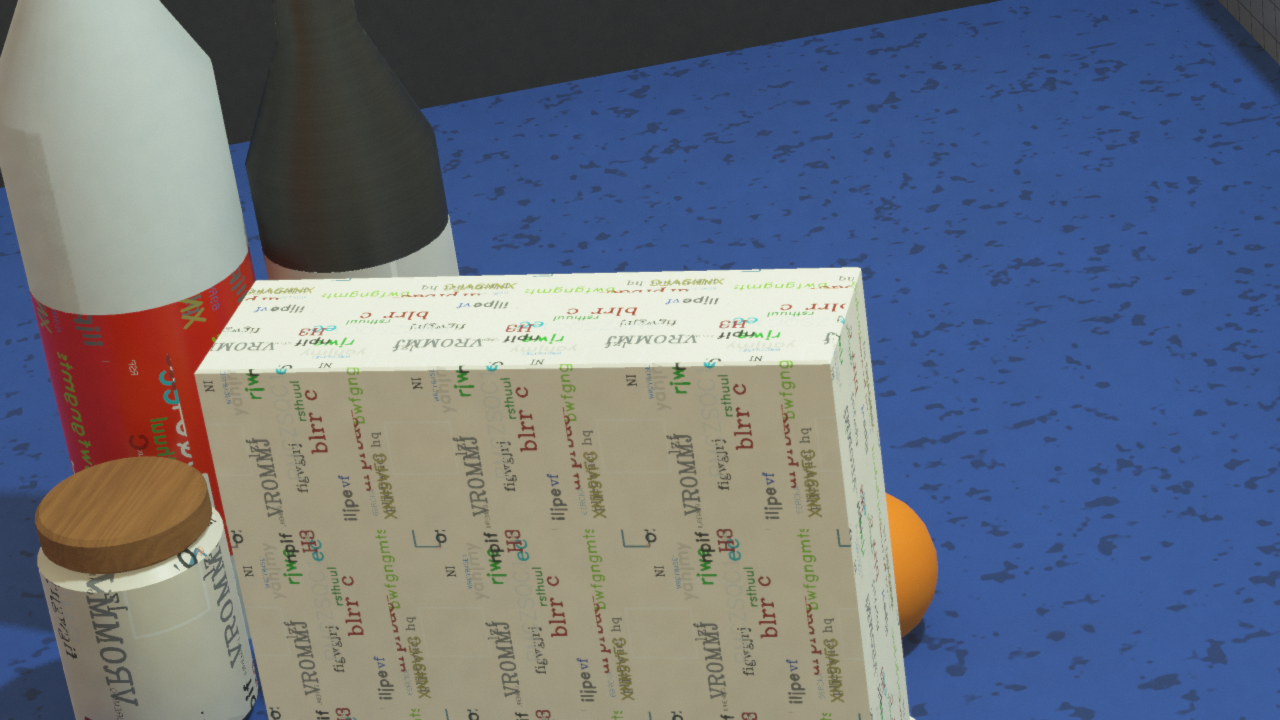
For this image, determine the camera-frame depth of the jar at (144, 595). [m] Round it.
1.2m
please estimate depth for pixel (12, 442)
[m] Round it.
1.5m
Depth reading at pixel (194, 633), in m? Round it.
1.3m
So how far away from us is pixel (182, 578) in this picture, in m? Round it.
1.3m
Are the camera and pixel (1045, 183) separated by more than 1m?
yes
